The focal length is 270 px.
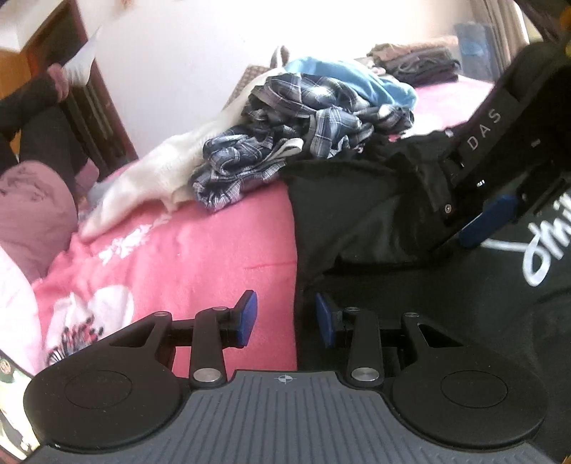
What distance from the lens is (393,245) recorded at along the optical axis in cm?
17.9

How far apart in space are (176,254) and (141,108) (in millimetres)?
1670

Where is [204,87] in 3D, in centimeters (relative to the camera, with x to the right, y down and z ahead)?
(-52.5, -88.5, 139.0)

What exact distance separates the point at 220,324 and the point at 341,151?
0.889 feet

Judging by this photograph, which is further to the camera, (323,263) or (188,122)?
(188,122)

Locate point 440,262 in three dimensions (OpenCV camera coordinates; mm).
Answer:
(97, 18, 156)

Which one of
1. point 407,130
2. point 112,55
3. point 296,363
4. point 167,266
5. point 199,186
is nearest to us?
point 296,363

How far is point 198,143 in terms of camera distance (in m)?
0.340

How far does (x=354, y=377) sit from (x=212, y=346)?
0.139 ft

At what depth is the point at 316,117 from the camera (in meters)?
0.309

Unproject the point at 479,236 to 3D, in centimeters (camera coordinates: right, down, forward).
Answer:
(11.7, 0.1, 13.8)

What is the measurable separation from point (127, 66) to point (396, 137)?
1782mm

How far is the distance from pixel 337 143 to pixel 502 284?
247 millimetres

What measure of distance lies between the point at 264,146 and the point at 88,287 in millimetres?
278

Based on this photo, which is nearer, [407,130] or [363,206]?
[363,206]

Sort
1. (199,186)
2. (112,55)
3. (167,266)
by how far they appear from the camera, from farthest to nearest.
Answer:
(112,55)
(199,186)
(167,266)

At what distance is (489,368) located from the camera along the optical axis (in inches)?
2.12

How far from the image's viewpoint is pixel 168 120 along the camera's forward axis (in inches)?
58.26

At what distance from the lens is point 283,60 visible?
17.29 inches

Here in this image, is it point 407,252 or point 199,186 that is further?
point 199,186

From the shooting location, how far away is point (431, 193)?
0.212 m

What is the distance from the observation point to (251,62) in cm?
132.7

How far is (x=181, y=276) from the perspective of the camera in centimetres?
22.6
